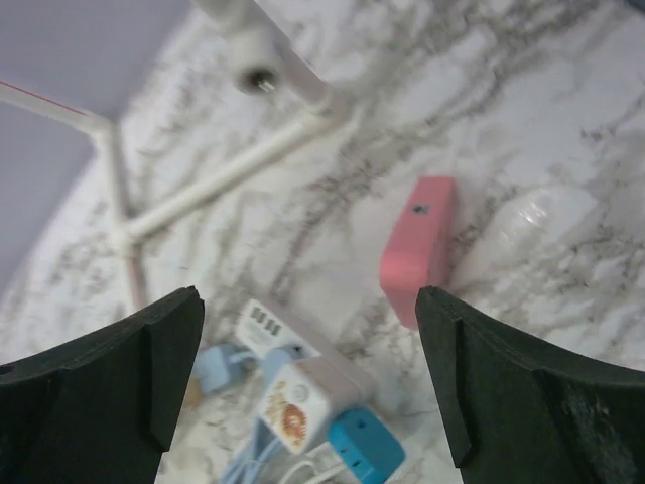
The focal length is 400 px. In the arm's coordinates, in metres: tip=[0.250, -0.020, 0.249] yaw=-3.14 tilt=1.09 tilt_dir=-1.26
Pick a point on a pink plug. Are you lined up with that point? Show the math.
Pink plug: at (415, 264)
Going straight down, the gripper lands at: (406, 296)
Error right in the image: about 0.007 m
Error up in the image: about 0.019 m
Image right, in the arm's axes = (cos(yaw), sin(yaw)) = (cos(-3.14), sin(-3.14)) = (-1.000, -0.002)
Image up, in the arm's axes = (-sin(yaw), cos(yaw)) = (0.002, -1.000)
Move = error right * image right + error up * image up = 0.007 * (-1.000, -0.002) + 0.019 * (0.002, -1.000) = (-0.007, -0.019) m
Goal = tip + move = (0.250, -0.020) + (-0.007, -0.019) = (0.243, -0.039) m
Length of the move = sqrt((-0.007)^2 + (-0.019)^2) = 0.02025 m
Lined up (within 0.02 m)? 0.02025 >= 0.02, so no
